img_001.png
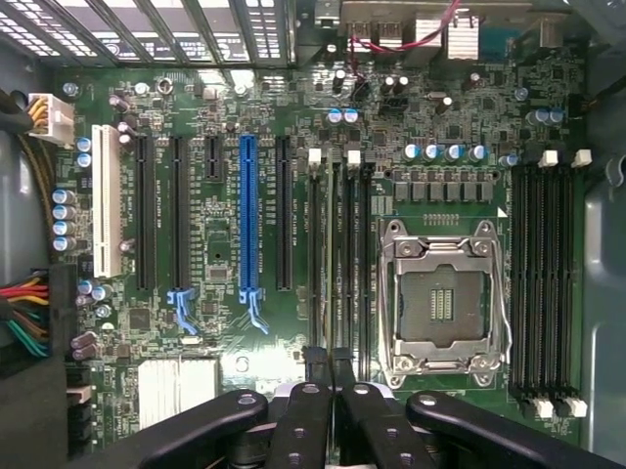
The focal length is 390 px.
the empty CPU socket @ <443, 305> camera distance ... 23.5 cm.
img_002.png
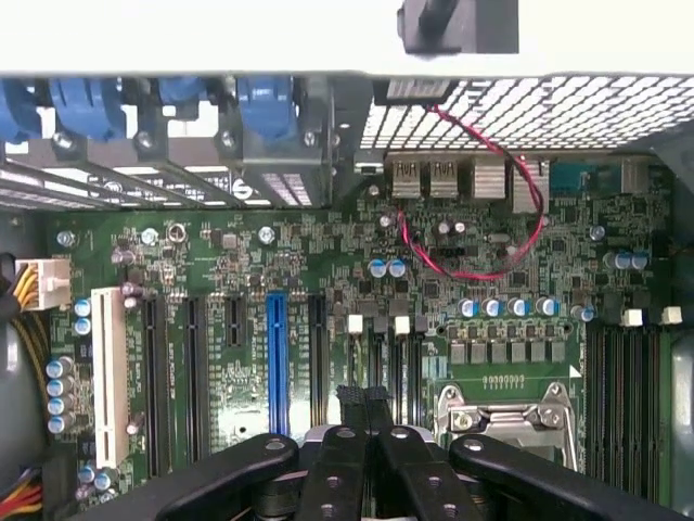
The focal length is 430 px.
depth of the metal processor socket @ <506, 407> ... 21.8 cm.
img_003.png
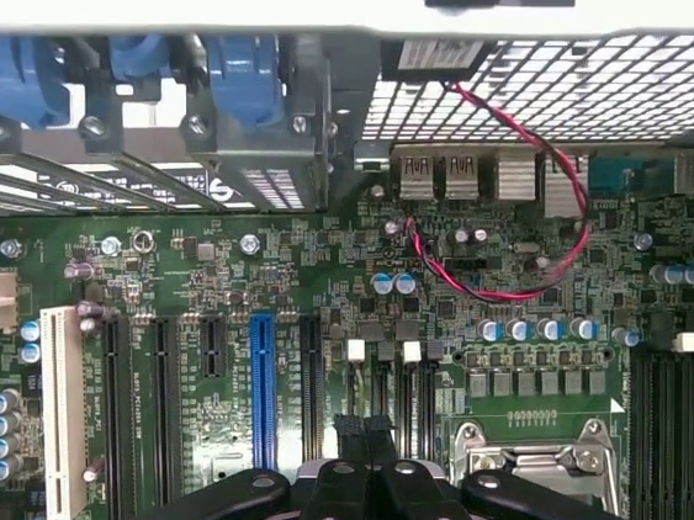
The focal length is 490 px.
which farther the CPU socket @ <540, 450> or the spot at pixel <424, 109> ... The CPU socket @ <540, 450>.
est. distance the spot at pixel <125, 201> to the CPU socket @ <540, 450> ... 19.8 cm.
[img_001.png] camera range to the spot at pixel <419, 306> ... 23.4 cm.
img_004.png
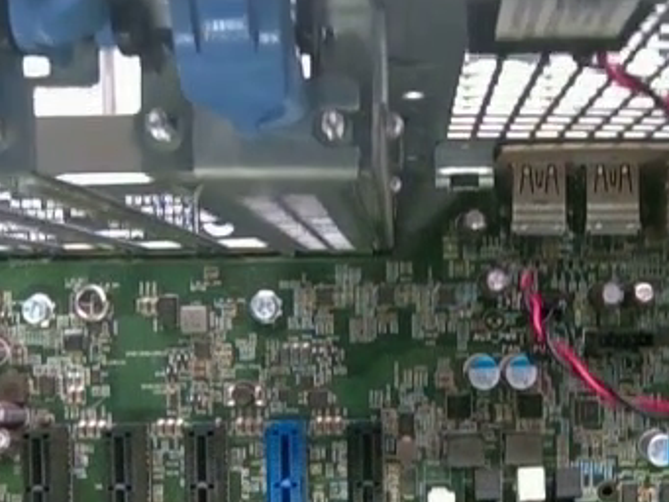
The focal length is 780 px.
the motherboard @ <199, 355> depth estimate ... 20.5 cm.
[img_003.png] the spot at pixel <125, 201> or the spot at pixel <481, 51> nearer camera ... The spot at pixel <481, 51>.
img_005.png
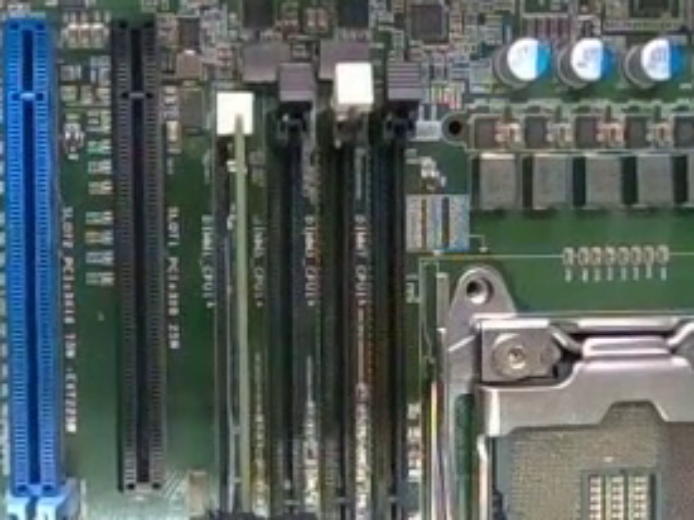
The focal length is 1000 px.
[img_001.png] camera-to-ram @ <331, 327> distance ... 23.1 cm.
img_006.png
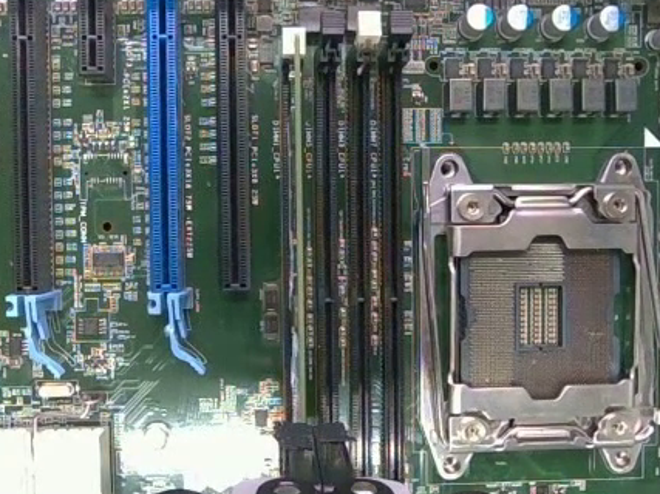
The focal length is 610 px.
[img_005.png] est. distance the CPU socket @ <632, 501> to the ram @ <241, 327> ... 8.7 cm.
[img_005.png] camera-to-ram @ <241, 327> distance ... 19.6 cm.
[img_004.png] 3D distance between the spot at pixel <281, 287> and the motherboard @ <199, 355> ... 2.8 cm.
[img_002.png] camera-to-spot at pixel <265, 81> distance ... 9.2 cm.
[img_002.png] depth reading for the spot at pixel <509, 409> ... 21.8 cm.
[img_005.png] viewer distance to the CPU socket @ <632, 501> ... 20.9 cm.
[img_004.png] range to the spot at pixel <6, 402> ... 20.2 cm.
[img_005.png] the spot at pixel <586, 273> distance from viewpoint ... 20.8 cm.
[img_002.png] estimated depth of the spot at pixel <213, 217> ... 21.6 cm.
